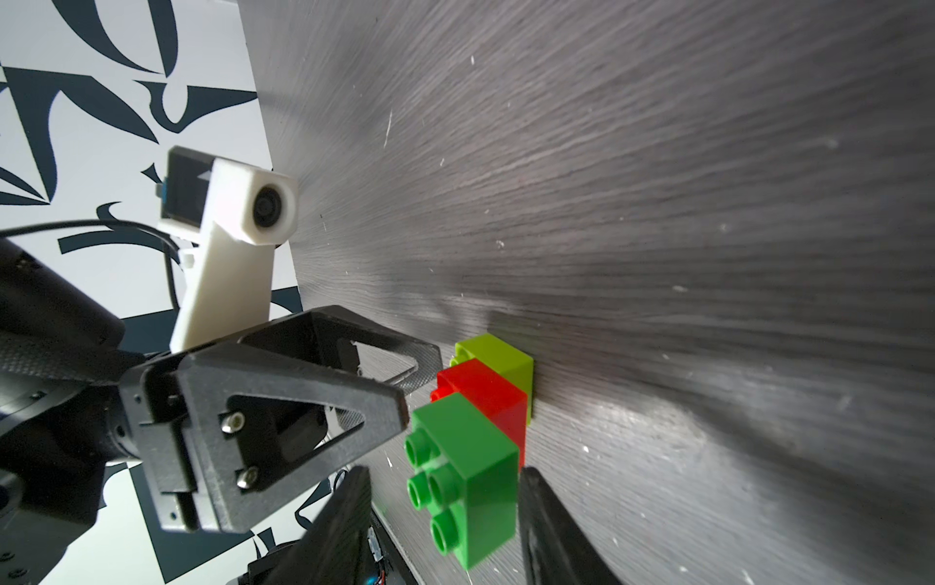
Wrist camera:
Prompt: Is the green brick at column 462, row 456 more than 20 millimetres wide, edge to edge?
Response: Yes

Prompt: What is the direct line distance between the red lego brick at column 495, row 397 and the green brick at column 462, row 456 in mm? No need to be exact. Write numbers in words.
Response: Thirty millimetres

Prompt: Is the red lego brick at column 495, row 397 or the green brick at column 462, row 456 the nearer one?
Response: The green brick

